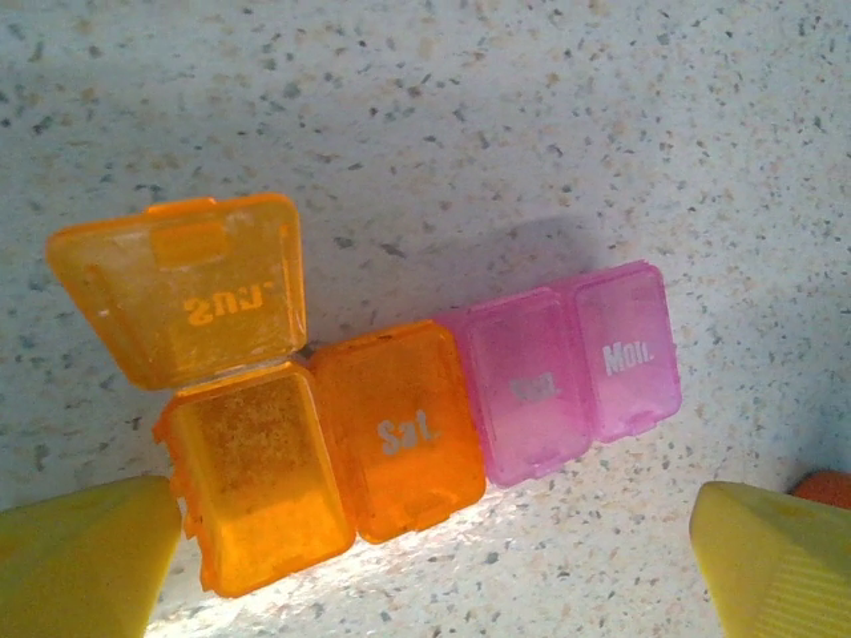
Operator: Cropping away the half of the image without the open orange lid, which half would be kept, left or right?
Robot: Left.
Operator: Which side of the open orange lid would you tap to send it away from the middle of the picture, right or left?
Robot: Right.
